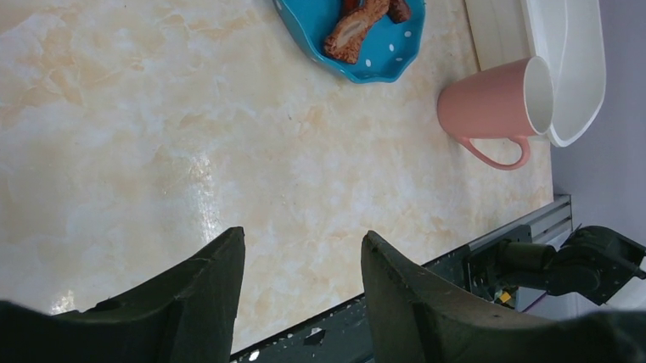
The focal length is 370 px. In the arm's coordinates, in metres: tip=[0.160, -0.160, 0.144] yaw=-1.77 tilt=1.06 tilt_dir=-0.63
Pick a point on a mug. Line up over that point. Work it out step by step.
Mug: pixel (495, 106)
Spot straight below the gripper: (183, 225)
Error right in the image ~ 0.298 m
Error up in the image ~ 0.119 m
Image right, in the arm's axes = (cos(yaw), sin(yaw)) = (cos(-1.77), sin(-1.77)) = (-0.198, -0.980)
Image up, in the arm's axes = (-sin(yaw), cos(yaw)) = (0.980, -0.198)
Move = error right * image right + error up * image up = 0.298 * (-0.198, -0.980) + 0.119 * (0.980, -0.198) = (0.058, -0.316) m
New position = tip + move = (0.160, -0.160) + (0.058, -0.316) = (0.218, -0.476) m
Length of the move = sqrt(0.058**2 + (-0.316)**2) = 0.321 m
Already lined up (within 0.02 m)? 0.321 >= 0.02, so no
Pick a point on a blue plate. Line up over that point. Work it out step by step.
Blue plate: pixel (307, 5)
Spot straight below the gripper: (183, 225)
Error right in the image ~ 0.099 m
Error up in the image ~ 0.186 m
Image right, in the arm's axes = (cos(yaw), sin(yaw)) = (cos(-1.77), sin(-1.77)) = (-0.198, -0.980)
Image up, in the arm's axes = (-sin(yaw), cos(yaw)) = (0.980, -0.198)
Move = error right * image right + error up * image up = 0.099 * (-0.198, -0.980) + 0.186 * (0.980, -0.198) = (0.163, -0.134) m
New position = tip + move = (0.160, -0.160) + (0.163, -0.134) = (0.323, -0.294) m
Length of the move = sqrt(0.163**2 + (-0.134)**2) = 0.211 m
Already lined up (within 0.02 m)? 0.211 >= 0.02, so no
